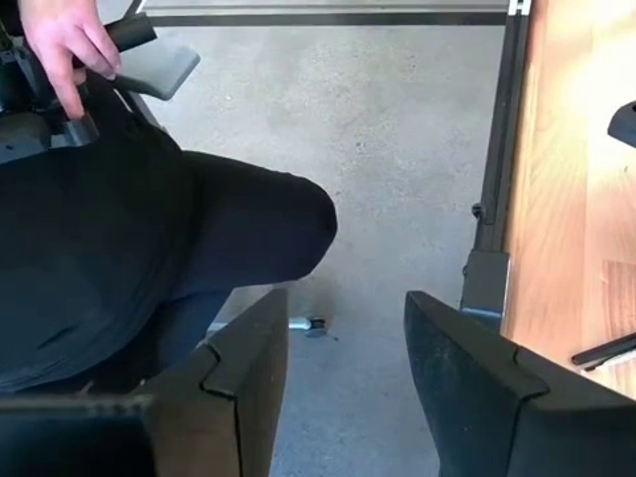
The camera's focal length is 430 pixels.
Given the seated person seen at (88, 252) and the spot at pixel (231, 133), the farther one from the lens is the spot at pixel (231, 133).
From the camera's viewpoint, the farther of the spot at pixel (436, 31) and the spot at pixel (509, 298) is the spot at pixel (436, 31).
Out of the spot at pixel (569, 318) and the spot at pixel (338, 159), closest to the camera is the spot at pixel (569, 318).
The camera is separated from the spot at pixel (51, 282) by 38.1 centimeters.
